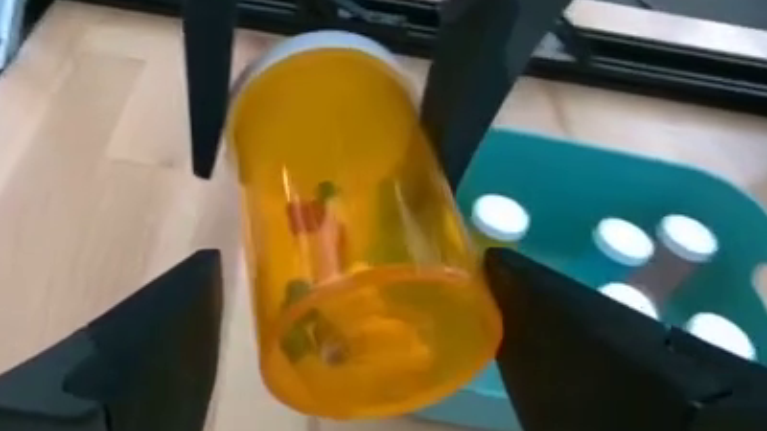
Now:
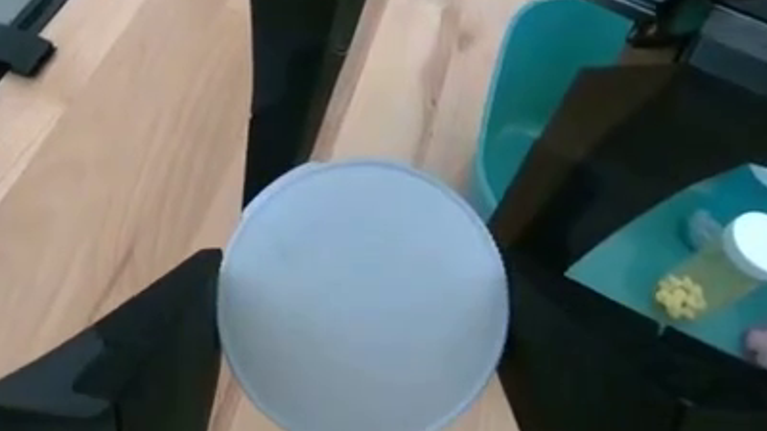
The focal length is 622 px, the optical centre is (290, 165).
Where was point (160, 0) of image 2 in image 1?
[36, 156]
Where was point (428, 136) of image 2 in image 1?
hidden
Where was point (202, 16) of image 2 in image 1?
[83, 167]
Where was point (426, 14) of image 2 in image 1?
hidden
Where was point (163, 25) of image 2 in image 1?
[44, 181]
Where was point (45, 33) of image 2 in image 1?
out of view
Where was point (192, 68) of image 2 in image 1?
[81, 221]
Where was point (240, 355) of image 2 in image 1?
moved
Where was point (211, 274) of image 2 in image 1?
on the gripper
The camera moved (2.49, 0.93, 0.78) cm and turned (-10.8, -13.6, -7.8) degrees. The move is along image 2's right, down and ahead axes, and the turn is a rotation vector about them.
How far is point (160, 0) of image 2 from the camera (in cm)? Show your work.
Match in image 1: (36, 156)
Lens distortion: small
Without the rotation = (36, 156) rotated by (10.8, 13.6, 7.8) degrees = (203, 18)
Shift in x = 203 - 160 = 43 px
Pixels from centre = 203 - 290 = -87 px
Depth = (focal length · move right - pixels from centre · move ahead) / shift = (622 · 2.49 - (-87) · 0.78) / 43 = (1548.78 - (-67.86)) / 43 = 1616.64 / 43 = 37.6 cm
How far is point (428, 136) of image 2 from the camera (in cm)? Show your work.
Match in image 1: hidden, so can't triangulate
Depth by eye ≈ 33.4 cm
